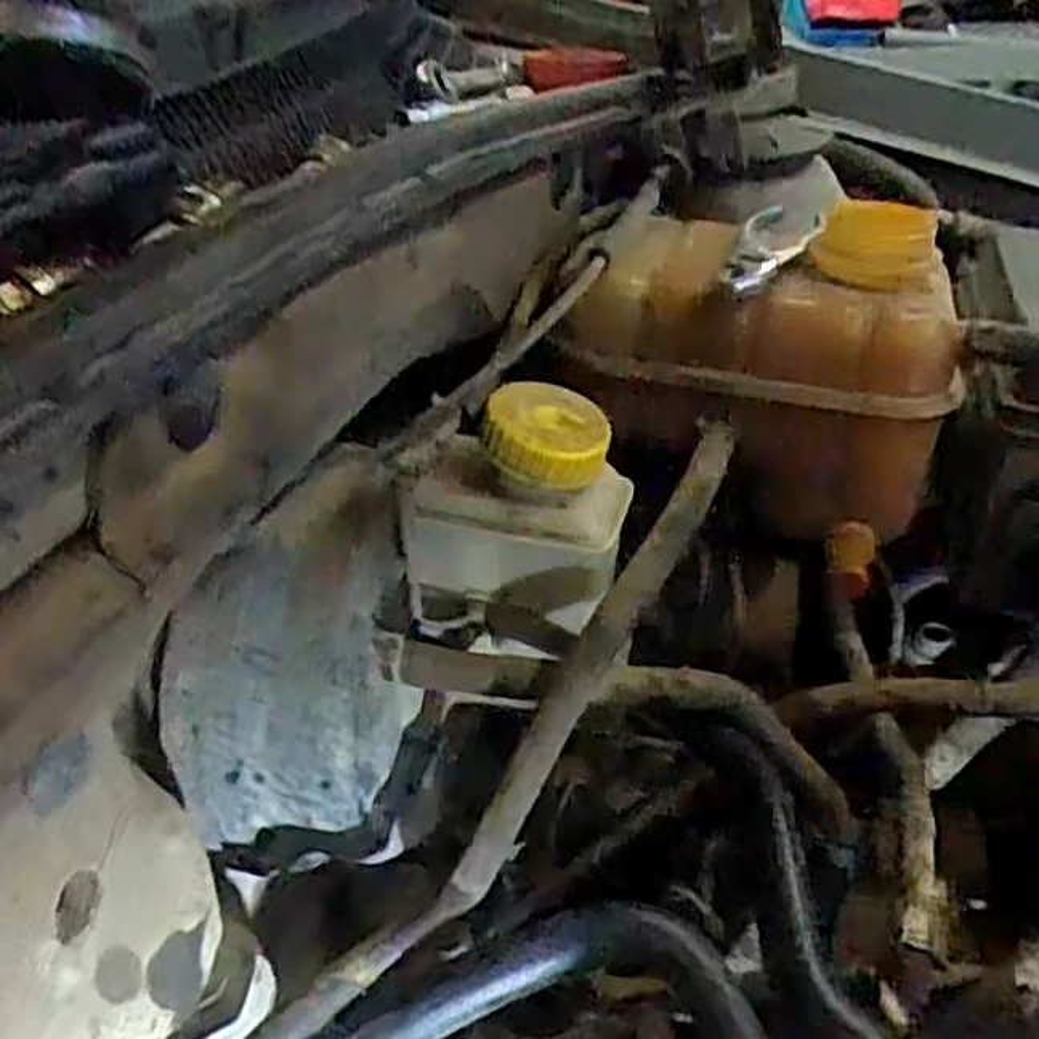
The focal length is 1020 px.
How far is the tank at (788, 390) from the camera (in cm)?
52.0
